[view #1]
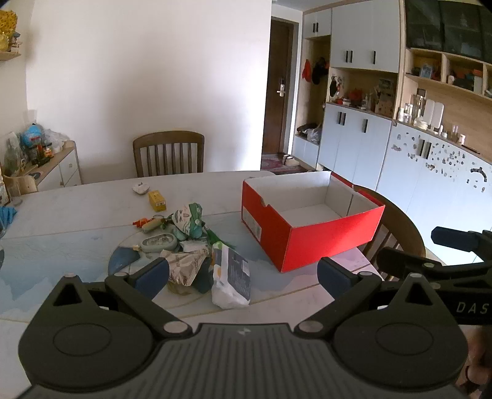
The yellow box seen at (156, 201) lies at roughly 58.7 centimeters from the camera.
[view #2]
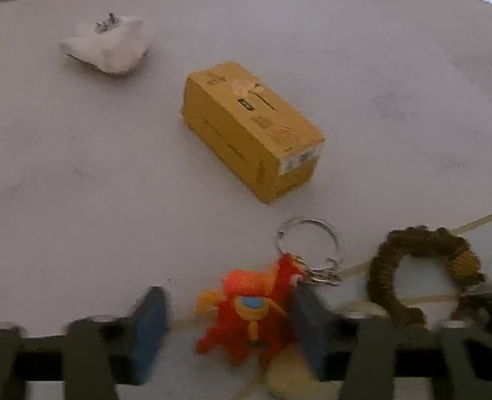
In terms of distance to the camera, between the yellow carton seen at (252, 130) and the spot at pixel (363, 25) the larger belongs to the spot at pixel (363, 25).
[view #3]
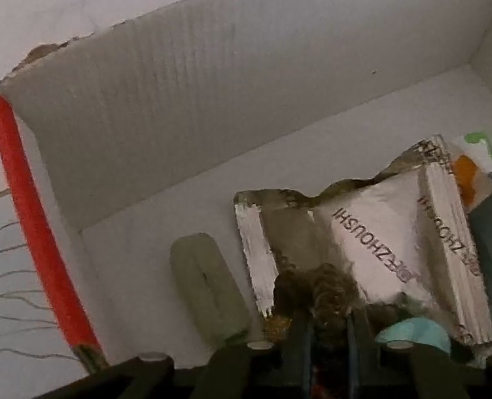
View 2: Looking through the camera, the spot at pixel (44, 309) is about 16.2 centimeters away.
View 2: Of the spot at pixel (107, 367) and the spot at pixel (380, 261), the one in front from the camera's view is the spot at pixel (107, 367).
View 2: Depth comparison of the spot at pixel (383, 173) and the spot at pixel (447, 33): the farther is the spot at pixel (447, 33).
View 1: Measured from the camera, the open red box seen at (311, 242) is 41.3 centimeters away.
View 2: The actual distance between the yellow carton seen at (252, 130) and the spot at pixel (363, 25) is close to 21.7 centimeters.
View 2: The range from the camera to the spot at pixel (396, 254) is 18.9 centimeters.
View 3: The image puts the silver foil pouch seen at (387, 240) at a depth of 20.1 centimeters.
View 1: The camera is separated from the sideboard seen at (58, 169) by 88.7 centimeters.
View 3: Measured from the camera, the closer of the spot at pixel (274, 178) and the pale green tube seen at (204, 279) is the pale green tube seen at (204, 279).
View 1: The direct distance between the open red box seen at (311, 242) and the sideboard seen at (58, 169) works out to 120.1 centimeters.
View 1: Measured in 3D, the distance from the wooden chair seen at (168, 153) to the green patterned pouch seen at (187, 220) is 106.9 centimeters.
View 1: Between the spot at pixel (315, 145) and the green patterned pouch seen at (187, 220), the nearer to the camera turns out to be the green patterned pouch seen at (187, 220).
